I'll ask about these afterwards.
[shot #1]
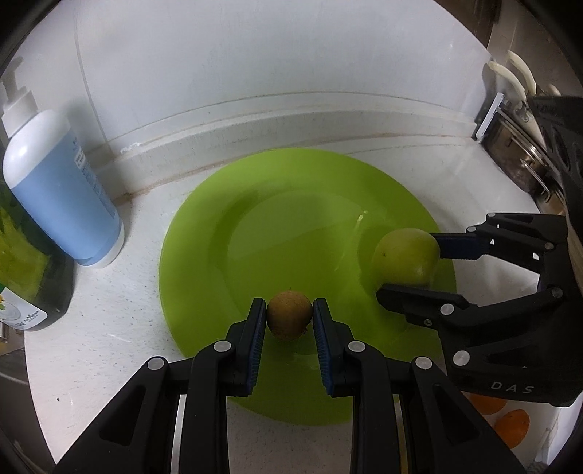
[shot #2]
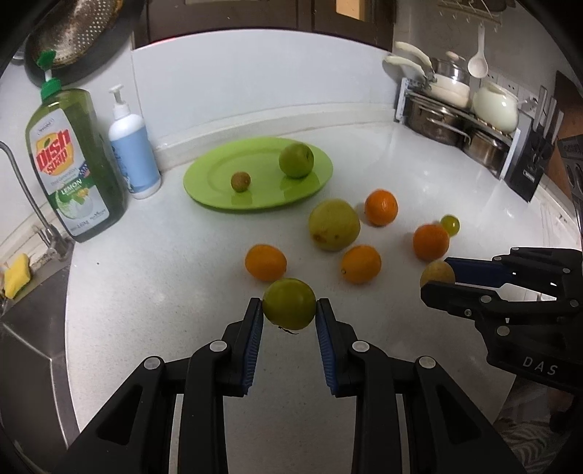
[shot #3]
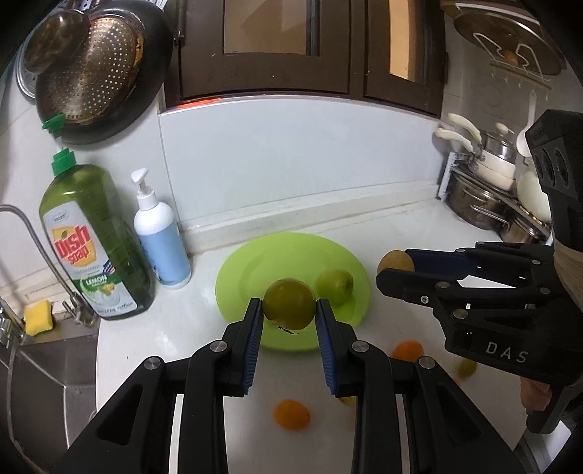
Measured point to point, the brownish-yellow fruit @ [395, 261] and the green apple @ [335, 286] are 14 centimetres apart.
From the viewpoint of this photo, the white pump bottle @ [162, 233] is 26 centimetres away.
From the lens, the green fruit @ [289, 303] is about 11 centimetres away.
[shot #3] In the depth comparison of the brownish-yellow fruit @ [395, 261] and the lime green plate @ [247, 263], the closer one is the brownish-yellow fruit.
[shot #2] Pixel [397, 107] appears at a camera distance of 60 centimetres.
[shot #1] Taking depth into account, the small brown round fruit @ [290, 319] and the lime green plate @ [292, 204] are 10 centimetres apart.
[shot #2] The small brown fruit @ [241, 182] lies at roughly 27 centimetres from the camera.
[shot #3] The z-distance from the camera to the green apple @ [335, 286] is 27 centimetres.
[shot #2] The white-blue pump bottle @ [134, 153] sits 24 centimetres from the camera.
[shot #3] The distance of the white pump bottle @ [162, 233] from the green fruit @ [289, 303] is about 22 centimetres.
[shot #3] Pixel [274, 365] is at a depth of 23 centimetres.
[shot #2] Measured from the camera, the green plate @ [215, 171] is 33 centimetres away.
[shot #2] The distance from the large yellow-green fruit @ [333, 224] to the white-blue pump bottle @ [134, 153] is 29 centimetres.
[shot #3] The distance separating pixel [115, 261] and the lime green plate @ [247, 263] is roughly 20 centimetres.
